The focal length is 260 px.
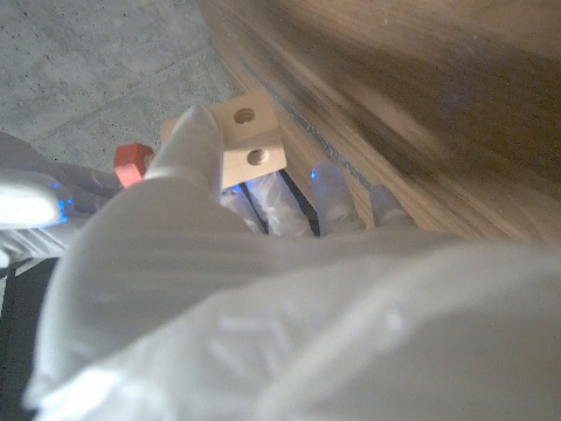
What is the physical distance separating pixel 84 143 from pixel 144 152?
0.691 metres

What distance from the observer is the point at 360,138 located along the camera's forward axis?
238 mm

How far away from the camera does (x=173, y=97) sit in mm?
716

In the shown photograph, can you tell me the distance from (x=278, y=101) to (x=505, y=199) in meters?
0.348

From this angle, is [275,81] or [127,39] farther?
[127,39]

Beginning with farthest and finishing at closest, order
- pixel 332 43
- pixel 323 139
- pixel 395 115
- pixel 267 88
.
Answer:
pixel 267 88 → pixel 323 139 → pixel 332 43 → pixel 395 115

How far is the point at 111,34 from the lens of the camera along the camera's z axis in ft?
1.945

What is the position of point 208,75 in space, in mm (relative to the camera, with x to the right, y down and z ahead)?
(-191, -333, 720)

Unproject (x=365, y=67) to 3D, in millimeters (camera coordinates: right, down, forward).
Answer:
(61, -93, 183)

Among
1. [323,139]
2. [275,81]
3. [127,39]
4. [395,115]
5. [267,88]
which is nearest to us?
[395,115]

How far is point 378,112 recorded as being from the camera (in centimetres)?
19.5

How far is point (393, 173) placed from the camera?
0.216m

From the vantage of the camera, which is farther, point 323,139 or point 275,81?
point 275,81

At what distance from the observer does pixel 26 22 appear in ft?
1.745

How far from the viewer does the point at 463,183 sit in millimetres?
151

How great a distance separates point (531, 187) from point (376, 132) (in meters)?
0.112

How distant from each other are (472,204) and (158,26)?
71.6 centimetres

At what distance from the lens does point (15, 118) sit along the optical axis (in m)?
0.612

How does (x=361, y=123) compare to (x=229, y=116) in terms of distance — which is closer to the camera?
(x=229, y=116)

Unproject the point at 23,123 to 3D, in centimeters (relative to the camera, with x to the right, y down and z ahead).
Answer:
(-57.3, -17.9, 62.2)

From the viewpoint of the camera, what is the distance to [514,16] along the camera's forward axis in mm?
92

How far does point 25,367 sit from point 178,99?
68.1 cm

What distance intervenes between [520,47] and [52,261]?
41.20 inches
